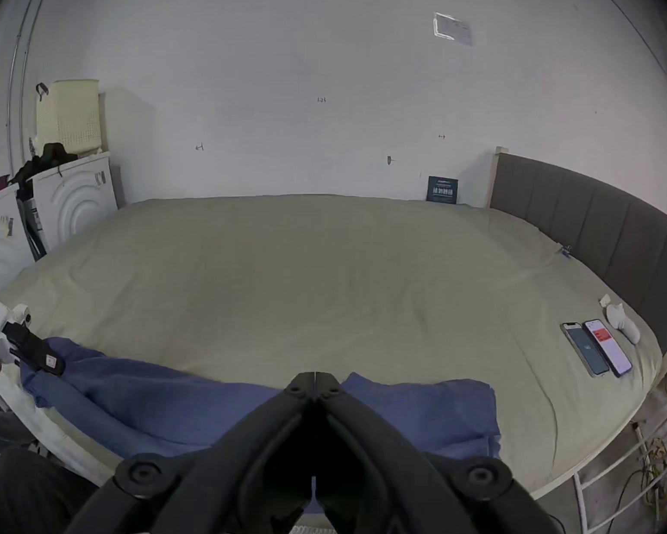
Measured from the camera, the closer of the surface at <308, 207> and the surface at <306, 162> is the surface at <308, 207>.
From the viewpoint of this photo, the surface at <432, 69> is 89 cm away.
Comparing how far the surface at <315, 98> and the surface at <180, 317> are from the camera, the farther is the surface at <315, 98>.
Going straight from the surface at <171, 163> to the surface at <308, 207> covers 88 cm.
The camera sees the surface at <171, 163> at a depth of 108 cm.
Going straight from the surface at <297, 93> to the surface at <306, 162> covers 35 cm.
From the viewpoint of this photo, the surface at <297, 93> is 96 cm away.
